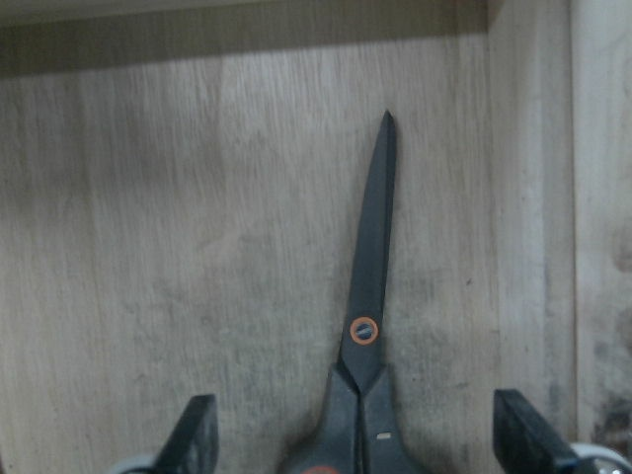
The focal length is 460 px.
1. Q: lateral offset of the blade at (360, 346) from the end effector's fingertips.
4 millimeters right
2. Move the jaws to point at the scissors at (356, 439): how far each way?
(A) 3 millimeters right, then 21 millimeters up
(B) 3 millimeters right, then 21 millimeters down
B
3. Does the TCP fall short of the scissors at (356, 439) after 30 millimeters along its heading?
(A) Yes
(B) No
B
